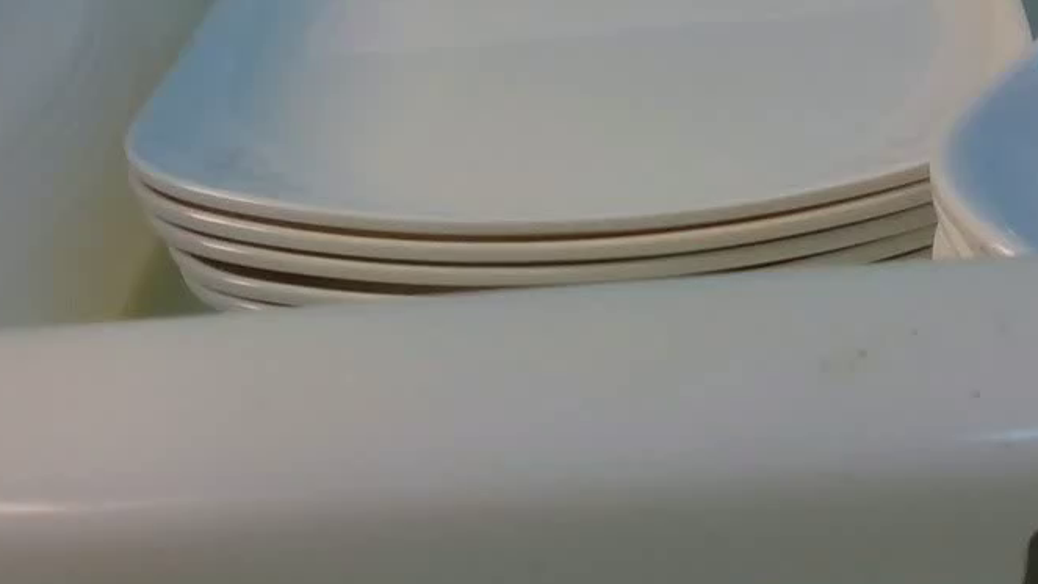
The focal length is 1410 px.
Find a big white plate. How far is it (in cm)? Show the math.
Position in the image: (648, 36)
Endpoints: (177, 64), (1017, 2)
Size in pixels = √((1017 − 177)² + (64 − 2)²) = 842 px
Physical size ≈ 23.6 cm
Distance from the camera = focal length × physical size ÷ size in pixels = 1410 × 23.6 ÷ 842 = 39.5 cm
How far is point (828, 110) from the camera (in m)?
0.371
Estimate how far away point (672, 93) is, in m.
0.388
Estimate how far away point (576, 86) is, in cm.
39.6
